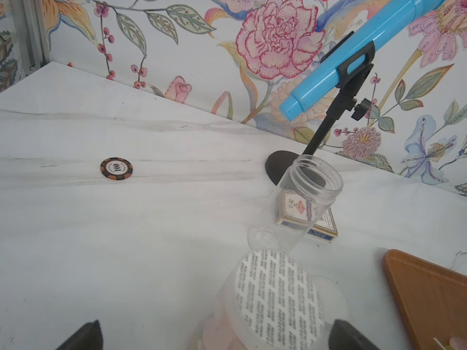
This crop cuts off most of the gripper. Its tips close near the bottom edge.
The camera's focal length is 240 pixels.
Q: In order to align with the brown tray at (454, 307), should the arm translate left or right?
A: right
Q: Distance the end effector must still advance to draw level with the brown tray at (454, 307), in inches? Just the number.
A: 6.8
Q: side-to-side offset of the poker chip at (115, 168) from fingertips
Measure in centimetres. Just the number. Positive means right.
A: -13.6
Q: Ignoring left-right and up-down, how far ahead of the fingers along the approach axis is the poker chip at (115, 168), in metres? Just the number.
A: 0.243
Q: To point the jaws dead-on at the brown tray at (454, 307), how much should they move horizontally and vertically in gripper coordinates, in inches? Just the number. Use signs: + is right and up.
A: (13.1, -7.4)
